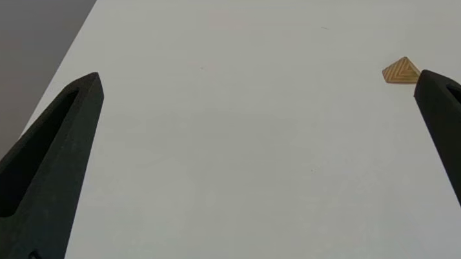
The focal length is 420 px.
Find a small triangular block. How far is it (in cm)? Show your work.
Position in the image: (401, 73)
Edges: (388, 83), (414, 66)
Apparent size = √((414 − 388)² + (83 − 66)²) = 31 px
Physical size ≈ 3.7 cm
Distance from the camera = focal length × physical size / apparent size = 420 × 3.7 / 31 = 50.1 cm
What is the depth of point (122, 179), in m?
0.408
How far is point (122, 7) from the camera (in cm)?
67.5
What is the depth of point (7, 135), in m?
1.025
